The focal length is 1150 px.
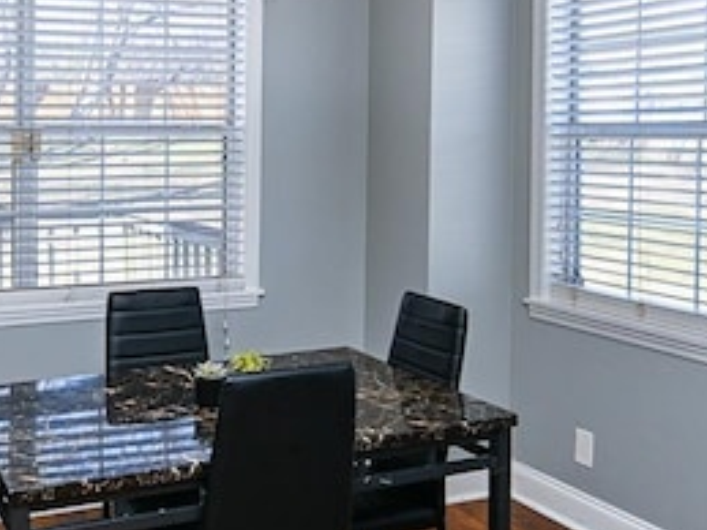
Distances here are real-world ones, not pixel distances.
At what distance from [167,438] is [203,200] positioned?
7.15 ft

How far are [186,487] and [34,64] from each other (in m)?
2.38

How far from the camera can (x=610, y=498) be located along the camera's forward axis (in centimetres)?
417

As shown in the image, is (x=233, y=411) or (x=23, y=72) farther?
(x=23, y=72)

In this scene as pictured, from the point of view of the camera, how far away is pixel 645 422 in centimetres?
400

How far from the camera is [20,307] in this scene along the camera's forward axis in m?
4.27

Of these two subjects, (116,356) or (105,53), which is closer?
(116,356)

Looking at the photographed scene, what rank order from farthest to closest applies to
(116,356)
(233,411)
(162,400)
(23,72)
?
1. (23,72)
2. (116,356)
3. (162,400)
4. (233,411)

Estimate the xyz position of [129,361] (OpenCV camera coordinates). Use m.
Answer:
(-0.70, 0.30, 3.56)

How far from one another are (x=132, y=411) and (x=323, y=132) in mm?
2246

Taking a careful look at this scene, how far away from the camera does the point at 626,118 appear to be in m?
4.12

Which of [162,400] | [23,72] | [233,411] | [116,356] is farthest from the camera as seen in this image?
[23,72]

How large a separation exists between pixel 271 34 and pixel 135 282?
1134mm

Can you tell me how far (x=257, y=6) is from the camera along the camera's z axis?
15.3 ft

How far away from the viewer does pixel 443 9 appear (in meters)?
4.50

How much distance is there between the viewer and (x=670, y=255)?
3.93m

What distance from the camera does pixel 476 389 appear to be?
461 cm

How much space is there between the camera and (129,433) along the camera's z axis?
104 inches

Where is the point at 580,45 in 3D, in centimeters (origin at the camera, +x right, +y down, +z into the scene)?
(81, -78, 434)

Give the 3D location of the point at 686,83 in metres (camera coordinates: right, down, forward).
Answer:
(1.06, -0.57, 3.86)

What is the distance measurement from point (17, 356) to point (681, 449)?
94.7 inches

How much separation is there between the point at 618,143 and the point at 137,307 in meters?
1.79

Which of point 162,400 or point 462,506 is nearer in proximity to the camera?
point 162,400
